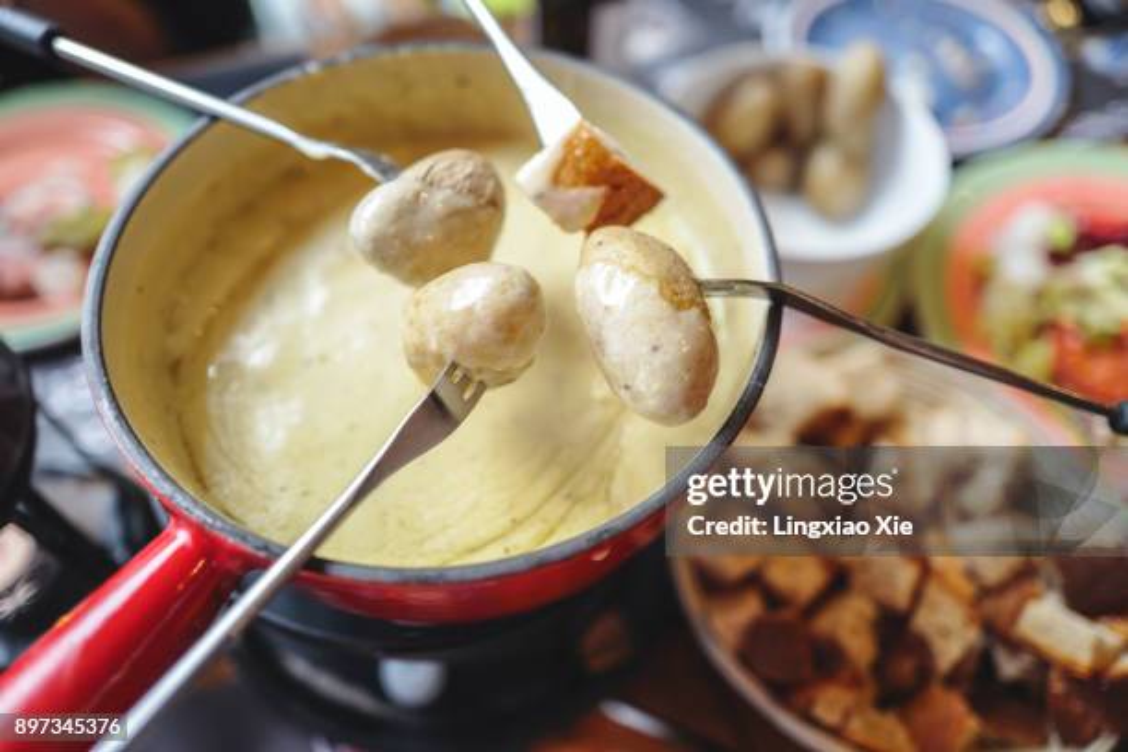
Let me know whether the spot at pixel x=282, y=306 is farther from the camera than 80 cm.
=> No.
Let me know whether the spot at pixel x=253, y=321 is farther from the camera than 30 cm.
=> Yes.
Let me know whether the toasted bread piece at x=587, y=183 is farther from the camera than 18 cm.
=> Yes.
